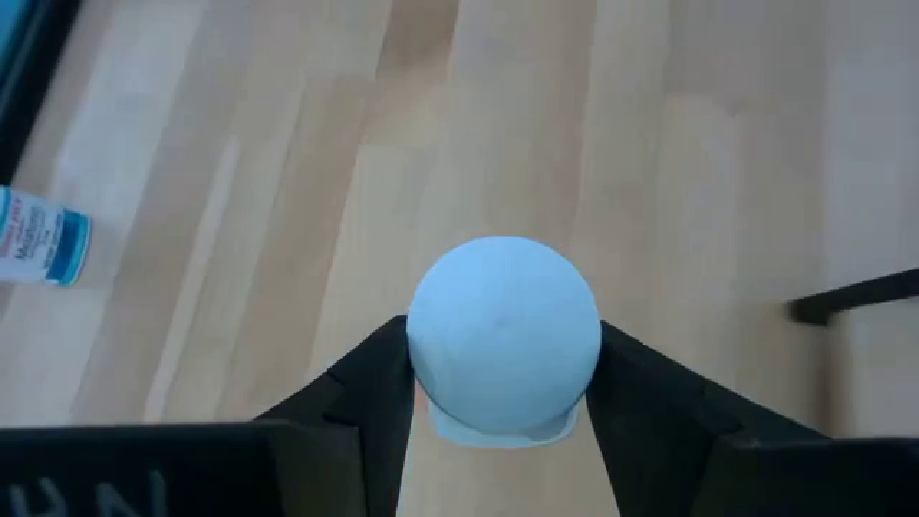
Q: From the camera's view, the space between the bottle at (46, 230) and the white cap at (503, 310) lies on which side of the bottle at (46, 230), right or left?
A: right
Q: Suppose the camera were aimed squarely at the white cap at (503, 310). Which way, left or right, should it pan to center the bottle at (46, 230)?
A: left
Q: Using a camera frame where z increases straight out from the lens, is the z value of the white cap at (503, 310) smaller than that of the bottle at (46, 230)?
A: yes
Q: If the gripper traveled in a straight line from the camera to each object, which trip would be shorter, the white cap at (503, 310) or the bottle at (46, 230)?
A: the white cap
